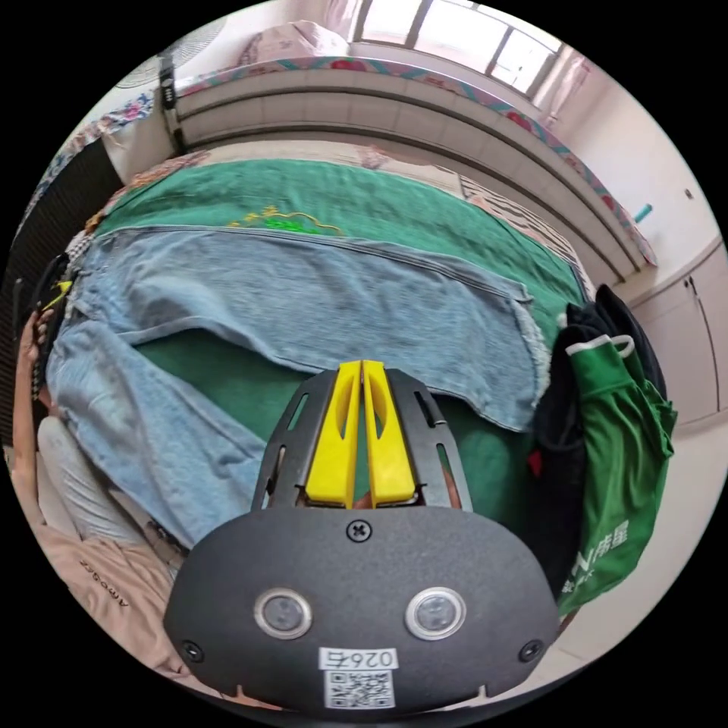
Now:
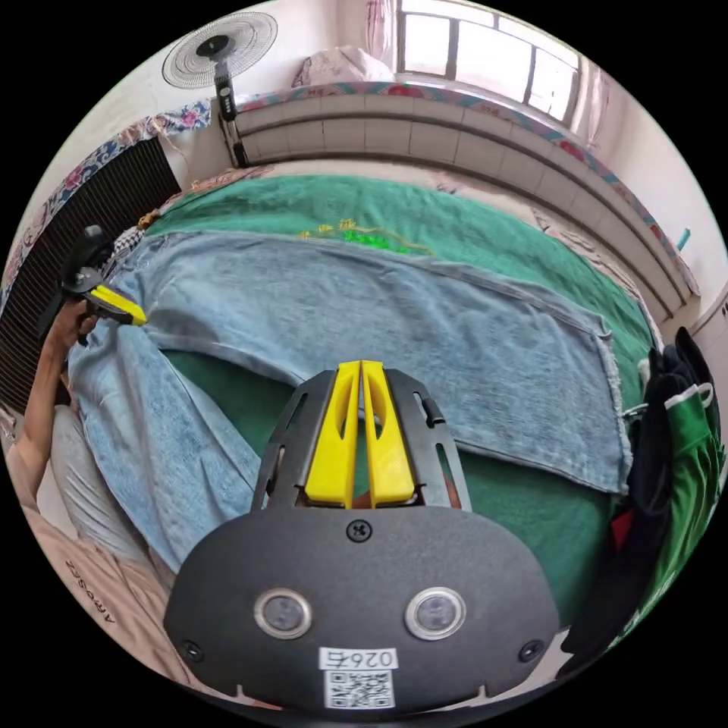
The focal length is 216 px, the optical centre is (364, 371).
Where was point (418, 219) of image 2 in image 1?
[334, 199]
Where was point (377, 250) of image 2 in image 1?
[296, 233]
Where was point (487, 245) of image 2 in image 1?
[397, 218]
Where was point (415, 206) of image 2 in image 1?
[332, 187]
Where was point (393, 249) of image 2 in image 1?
[307, 231]
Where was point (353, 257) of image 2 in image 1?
[273, 242]
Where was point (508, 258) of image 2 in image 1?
[416, 228]
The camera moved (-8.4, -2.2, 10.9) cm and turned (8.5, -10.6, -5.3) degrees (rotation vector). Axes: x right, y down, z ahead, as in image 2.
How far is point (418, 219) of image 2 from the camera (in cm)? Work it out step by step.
Same point in image 1: (334, 199)
Lens distortion: too large to triangulate
Depth by eye ≈ 47.7 cm
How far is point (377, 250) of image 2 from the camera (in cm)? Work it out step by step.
Same point in image 1: (296, 233)
Lens distortion: too large to triangulate
Depth by eye ≈ 41.8 cm
